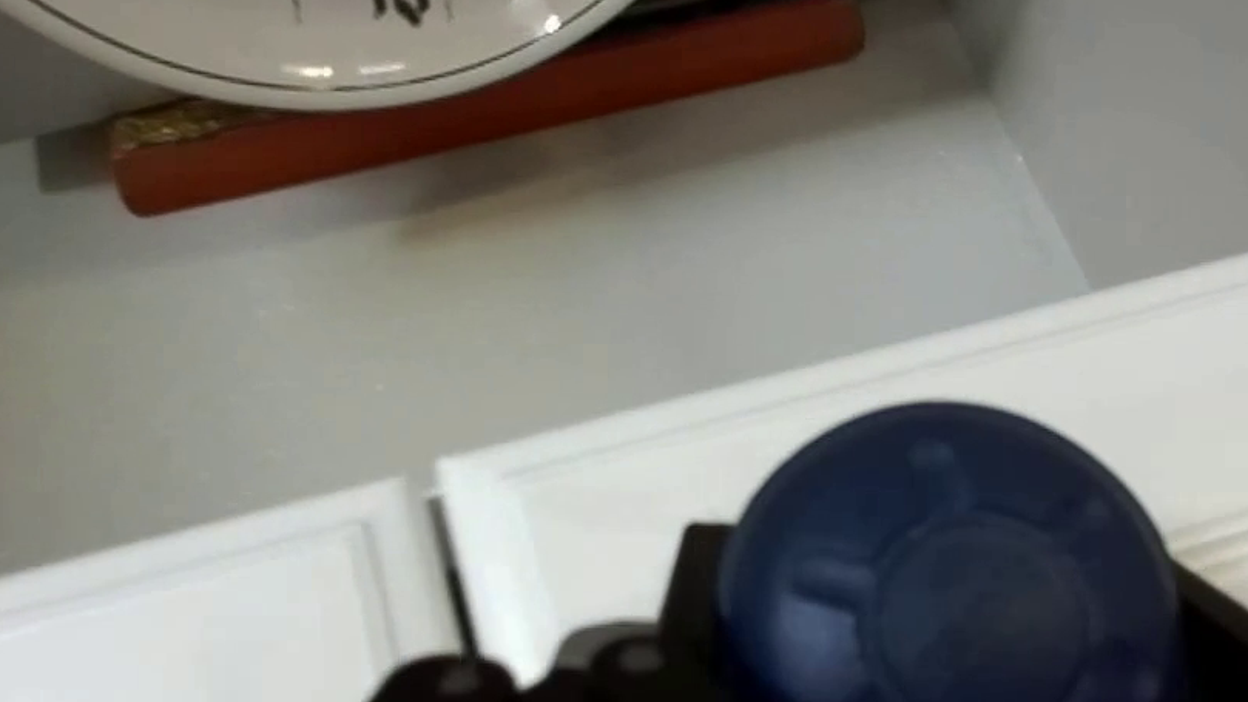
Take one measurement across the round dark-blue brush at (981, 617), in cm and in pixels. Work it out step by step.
True size ≈ 5.4 cm
Edge pixels: (717, 601), (1180, 630)
Apparent size = sqrt((1180 - 717)^2 + (630 - 601)^2) = 464 px
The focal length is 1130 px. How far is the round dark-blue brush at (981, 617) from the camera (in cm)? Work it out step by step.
Depth = focal length * true size / apparent size = 1130 * 5.4 / 464 = 13.2 cm
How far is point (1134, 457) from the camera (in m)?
0.230
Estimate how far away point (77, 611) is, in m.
0.202
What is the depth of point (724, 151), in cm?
67.4
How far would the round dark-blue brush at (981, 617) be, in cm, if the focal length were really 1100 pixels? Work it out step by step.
Depth = focal length * true size / apparent size = 1100 * 5.4 / 464 = 12.8 cm
